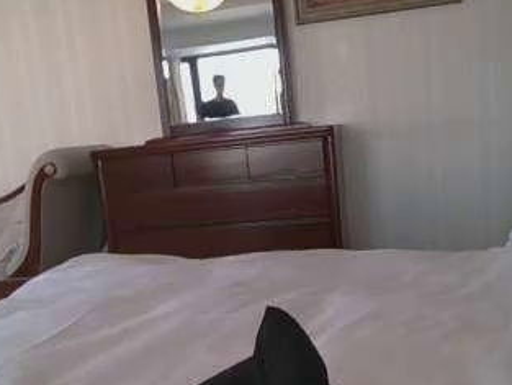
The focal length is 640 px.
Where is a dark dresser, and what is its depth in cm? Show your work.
Position in the image: (241, 190)
Endpoints: (103, 202), (337, 184)
Span in pixels = √((337 - 103)² + (202 - 184)²) = 235 px
Real span ≈ 110.7 cm
Distance = focal length · real span / span in pixels = 640 · 110.7 / 235 = 301.5 cm
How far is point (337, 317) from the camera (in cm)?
90.3
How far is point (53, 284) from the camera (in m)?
1.317
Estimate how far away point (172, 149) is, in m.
2.952
